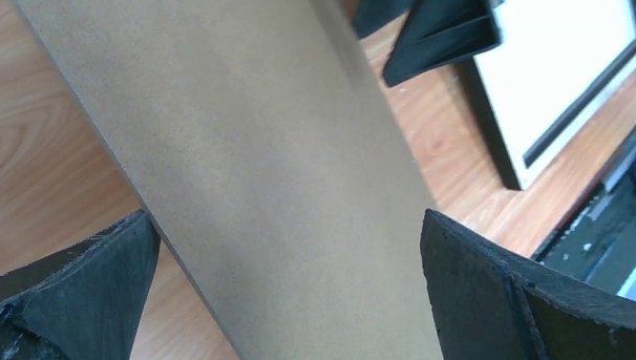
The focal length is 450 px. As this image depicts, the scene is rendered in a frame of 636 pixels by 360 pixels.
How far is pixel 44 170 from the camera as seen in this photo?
0.279m

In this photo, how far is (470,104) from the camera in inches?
18.38

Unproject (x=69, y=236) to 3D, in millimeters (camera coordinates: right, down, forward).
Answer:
(-162, 37, 286)

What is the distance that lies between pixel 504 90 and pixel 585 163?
176mm

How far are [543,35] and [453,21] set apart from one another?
27.0 cm

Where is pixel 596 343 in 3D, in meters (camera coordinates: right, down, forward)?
(0.040, 0.023, 0.067)

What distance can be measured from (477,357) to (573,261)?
0.513m

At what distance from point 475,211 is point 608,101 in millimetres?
277

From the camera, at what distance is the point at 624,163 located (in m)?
0.604

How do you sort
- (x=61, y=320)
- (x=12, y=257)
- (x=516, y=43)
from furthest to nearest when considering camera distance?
1. (x=516, y=43)
2. (x=12, y=257)
3. (x=61, y=320)

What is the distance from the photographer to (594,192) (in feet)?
1.889

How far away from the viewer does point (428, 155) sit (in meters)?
0.440

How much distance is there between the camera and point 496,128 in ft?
1.476

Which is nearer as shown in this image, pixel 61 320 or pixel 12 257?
pixel 61 320

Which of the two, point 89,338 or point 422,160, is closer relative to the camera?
point 89,338

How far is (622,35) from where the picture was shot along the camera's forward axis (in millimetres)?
590

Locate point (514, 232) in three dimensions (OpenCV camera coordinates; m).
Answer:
(0.209, 0.056, 0.498)

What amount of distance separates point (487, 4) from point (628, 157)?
448mm

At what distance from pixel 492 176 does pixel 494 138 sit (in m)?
0.042

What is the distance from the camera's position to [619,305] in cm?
8.0

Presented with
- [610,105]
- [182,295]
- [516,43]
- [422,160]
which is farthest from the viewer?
[610,105]

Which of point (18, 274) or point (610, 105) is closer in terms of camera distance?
point (18, 274)

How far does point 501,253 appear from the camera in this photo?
4.30 inches
